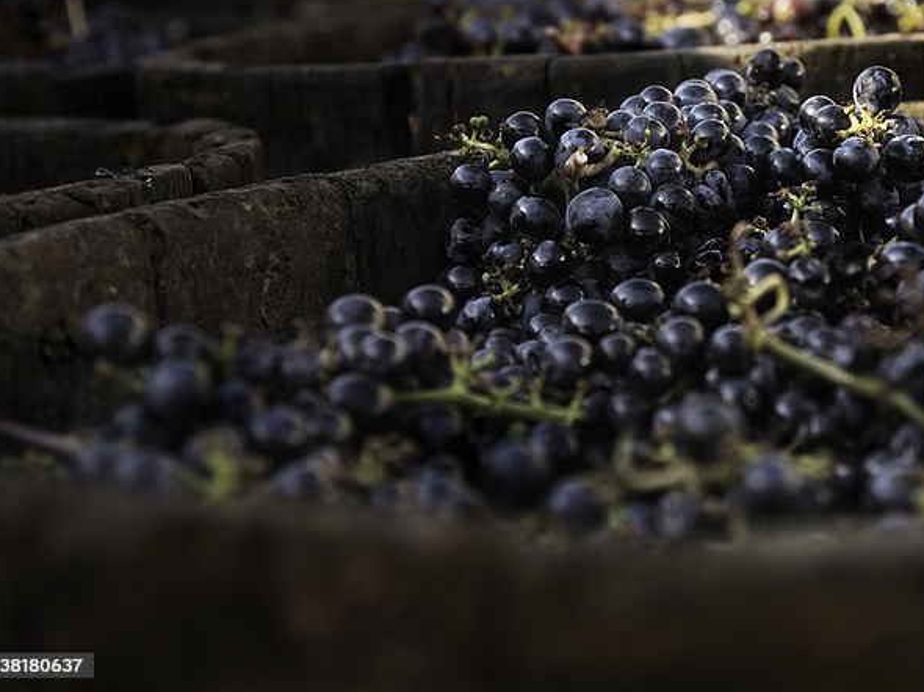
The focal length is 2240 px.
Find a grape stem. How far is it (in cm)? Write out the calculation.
Location: (494, 406)
Edge pixels: (398, 393), (580, 417)
Apparent span = sqrt((580 - 398)^2 + (417 - 393)^2) = 184 px
Real span: about 5.6 cm
Distance from the camera = focal length * real span / apparent span = 2240 * 5.6 / 184 = 68.2 cm
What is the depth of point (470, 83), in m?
1.005
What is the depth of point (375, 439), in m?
0.671
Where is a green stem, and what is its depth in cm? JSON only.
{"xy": [868, 389], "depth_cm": 68.5}
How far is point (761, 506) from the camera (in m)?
0.631
